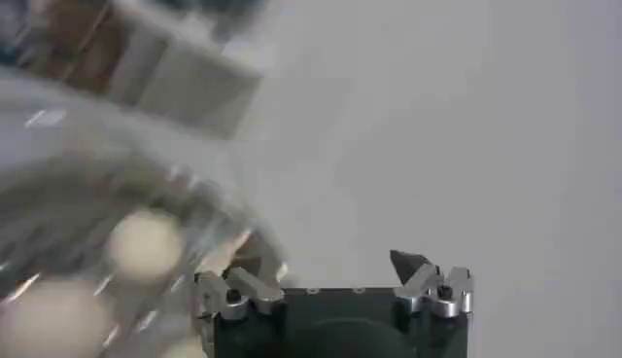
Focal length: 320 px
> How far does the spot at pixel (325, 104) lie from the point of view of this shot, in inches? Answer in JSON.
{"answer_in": 26.3}
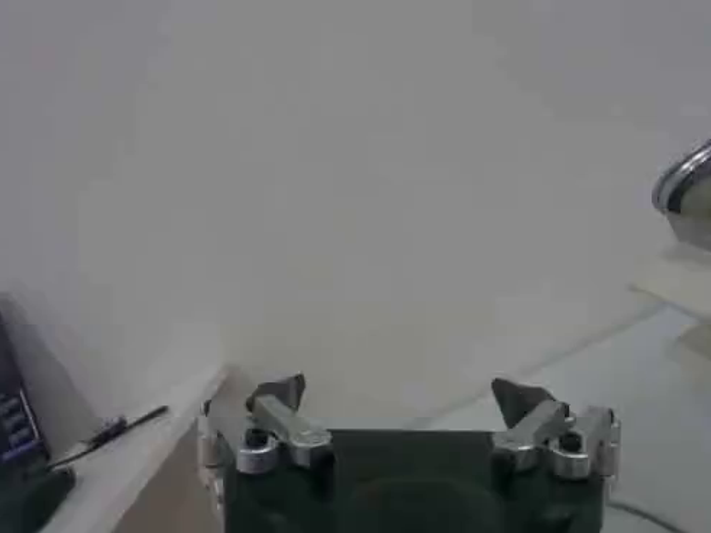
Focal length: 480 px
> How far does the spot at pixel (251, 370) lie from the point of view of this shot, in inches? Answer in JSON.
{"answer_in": 26.9}
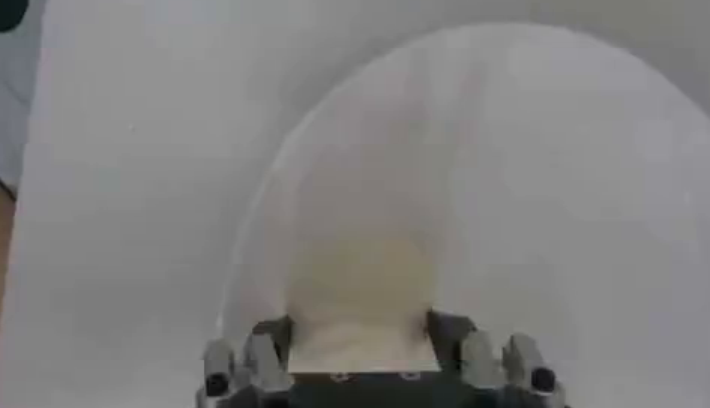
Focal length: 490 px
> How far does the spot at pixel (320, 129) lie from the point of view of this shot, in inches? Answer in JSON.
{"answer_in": 9.3}
